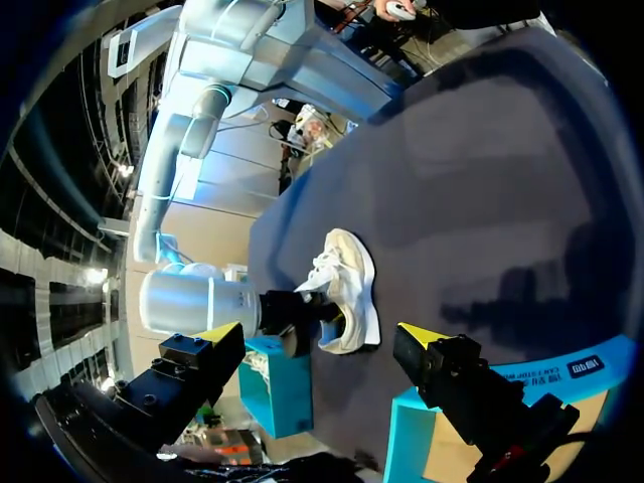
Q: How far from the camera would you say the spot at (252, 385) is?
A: about 75.7 cm
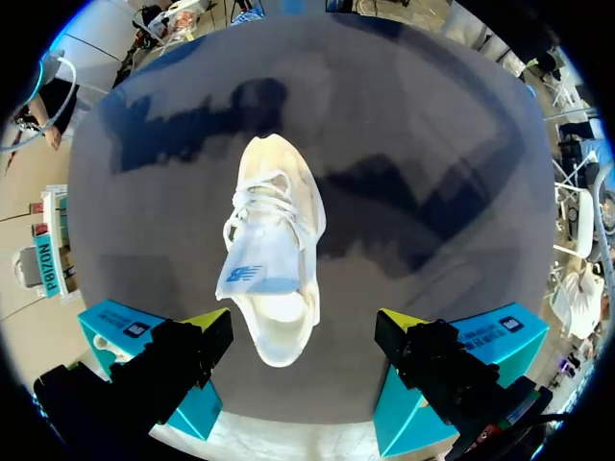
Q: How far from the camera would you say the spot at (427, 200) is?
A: about 27.0 cm
